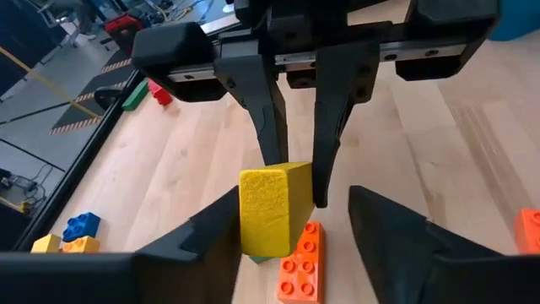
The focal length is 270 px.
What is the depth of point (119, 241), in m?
0.329
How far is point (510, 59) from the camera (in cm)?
29.2
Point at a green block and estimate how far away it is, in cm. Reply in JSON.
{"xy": [137, 95], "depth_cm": 54.6}
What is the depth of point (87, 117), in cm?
272.9
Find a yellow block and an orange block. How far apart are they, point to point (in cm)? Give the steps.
Yellow block: pixel (47, 244), depth ≈ 31.5 cm
Orange block: pixel (300, 284), depth ≈ 20.4 cm
Offset across the image ≈ 28.3 cm
Depth offset = 31.5 - 20.4 = 11.1 cm
Total distance = sqrt(offset across the image^2 + depth offset^2) = sqrt(28.3^2 + 11.1^2) = 30.4 cm
